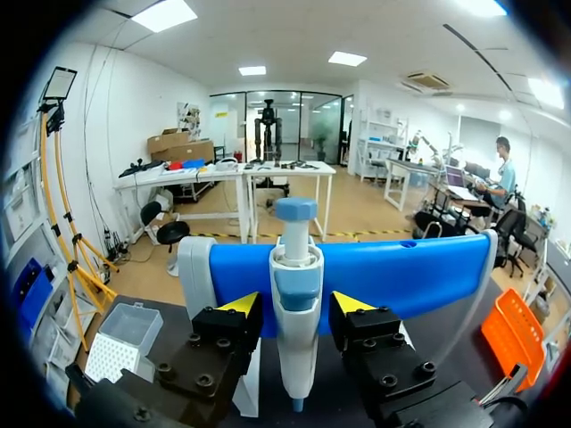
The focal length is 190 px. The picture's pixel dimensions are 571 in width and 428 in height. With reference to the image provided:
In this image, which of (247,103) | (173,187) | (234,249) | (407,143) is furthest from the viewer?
(247,103)

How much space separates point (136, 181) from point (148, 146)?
3.861 ft

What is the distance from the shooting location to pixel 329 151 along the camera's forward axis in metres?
5.432

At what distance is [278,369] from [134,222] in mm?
2698

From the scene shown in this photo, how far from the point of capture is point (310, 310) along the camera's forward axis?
3.01 inches

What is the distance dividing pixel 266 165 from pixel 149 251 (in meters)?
1.590

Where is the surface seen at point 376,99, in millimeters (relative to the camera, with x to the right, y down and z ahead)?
(1930, -2957, 3511)

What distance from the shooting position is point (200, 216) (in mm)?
1978

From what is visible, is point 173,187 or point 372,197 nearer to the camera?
point 173,187

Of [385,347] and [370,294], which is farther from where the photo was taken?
[370,294]

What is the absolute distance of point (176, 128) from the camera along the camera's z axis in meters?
2.755

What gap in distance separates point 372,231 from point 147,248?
2672mm

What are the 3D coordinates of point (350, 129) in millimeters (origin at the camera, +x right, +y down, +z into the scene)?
(1492, -2534, 4537)

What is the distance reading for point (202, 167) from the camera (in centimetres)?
163.3

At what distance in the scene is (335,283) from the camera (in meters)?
0.113

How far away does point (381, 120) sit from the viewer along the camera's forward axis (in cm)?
367.5

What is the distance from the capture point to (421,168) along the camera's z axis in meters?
2.440
